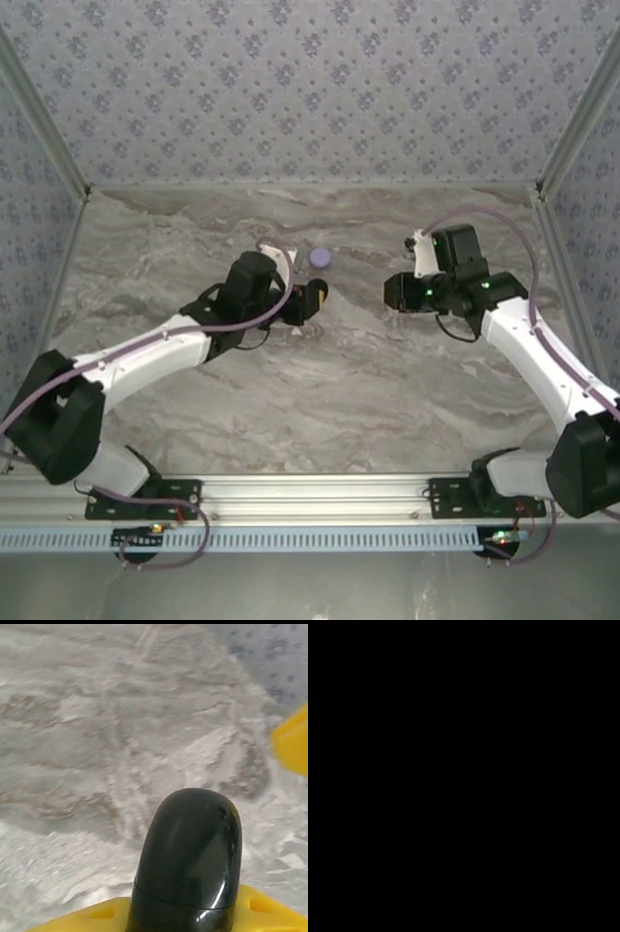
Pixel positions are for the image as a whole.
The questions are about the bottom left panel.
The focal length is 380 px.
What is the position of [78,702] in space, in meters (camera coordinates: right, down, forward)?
(-0.081, -0.081, 0.405)

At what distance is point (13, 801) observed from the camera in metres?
0.308

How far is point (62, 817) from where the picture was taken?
0.320 metres

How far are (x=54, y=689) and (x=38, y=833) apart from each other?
17.1cm

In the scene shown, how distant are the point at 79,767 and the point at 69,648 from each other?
0.176 m

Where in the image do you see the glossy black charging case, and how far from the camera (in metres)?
(187, 871), 0.070 metres

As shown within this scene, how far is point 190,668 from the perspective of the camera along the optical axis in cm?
55.3

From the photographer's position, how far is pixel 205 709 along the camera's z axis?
20.04 inches

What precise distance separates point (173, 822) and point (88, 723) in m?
0.334

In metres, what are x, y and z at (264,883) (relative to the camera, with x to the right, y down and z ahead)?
(0.113, 0.107, 0.380)

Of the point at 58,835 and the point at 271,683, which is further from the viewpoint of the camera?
the point at 271,683

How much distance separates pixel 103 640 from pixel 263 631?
1.064ft

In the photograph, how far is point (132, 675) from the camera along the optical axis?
0.475 m

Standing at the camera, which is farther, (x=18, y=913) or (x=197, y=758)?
(x=197, y=758)

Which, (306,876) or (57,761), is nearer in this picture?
(57,761)

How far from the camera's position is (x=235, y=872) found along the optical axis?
0.074 metres

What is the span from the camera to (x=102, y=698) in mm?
427

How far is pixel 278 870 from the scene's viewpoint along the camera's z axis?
0.398 meters
